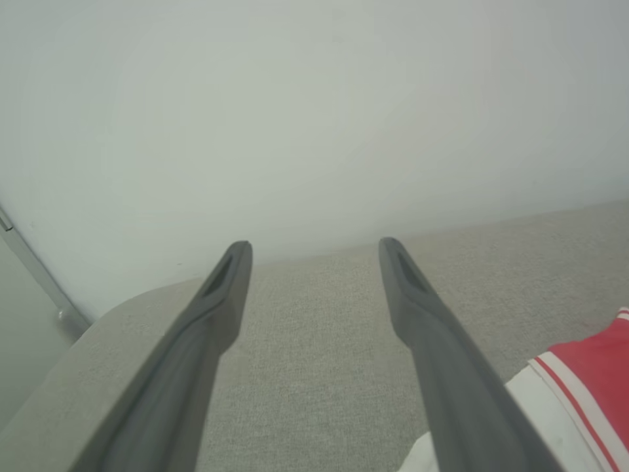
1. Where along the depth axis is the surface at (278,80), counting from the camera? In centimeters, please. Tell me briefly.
The z-distance from the camera to the surface at (278,80) is 48.3 centimeters.
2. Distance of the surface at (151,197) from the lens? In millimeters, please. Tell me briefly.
The surface at (151,197) appears at a camera distance of 581 millimeters.
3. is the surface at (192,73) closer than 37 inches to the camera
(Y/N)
Y
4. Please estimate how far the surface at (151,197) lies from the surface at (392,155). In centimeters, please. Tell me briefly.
The estimated distance from the surface at (392,155) to the surface at (151,197) is 42.9 centimeters.
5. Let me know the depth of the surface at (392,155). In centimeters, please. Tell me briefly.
The depth of the surface at (392,155) is 52.8 centimeters.
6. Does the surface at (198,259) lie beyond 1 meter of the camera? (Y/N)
N
